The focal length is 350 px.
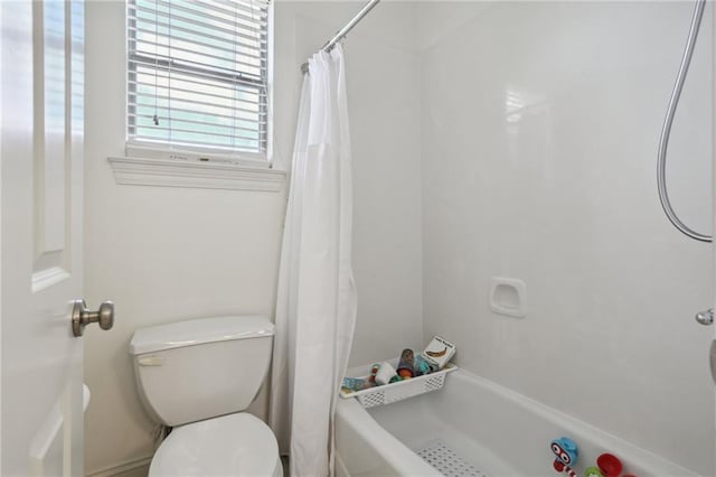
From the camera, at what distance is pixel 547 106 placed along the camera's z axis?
1.38 metres

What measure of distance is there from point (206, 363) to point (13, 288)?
41.9 inches

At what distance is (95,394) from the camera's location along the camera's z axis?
4.36ft

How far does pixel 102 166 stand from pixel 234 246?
571 millimetres

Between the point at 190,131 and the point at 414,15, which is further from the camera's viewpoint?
the point at 414,15

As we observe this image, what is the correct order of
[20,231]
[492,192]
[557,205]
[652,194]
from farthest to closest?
[492,192] > [557,205] > [652,194] > [20,231]

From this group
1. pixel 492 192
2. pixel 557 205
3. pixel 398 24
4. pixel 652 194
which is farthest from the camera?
pixel 398 24

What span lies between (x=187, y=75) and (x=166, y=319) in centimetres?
105

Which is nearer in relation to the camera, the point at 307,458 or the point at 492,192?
the point at 307,458

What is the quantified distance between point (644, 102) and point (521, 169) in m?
0.45

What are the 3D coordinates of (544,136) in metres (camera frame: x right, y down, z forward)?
(0.75, -0.41, 1.40)

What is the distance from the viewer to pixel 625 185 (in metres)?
1.16

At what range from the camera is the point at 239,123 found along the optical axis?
1640mm

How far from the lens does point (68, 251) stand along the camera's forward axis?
57 cm

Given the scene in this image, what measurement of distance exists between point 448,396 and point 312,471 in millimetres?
728

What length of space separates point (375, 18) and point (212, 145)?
44.8 inches

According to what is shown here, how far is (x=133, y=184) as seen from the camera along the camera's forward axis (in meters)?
1.37

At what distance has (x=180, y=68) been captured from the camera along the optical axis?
58.8 inches

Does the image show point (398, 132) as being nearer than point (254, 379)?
No

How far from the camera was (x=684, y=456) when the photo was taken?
41.1 inches

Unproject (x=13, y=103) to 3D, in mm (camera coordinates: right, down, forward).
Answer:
(-331, -130, 334)

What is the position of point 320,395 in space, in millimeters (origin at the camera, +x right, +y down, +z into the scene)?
(-147, 617, 1362)

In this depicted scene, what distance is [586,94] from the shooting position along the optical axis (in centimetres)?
126
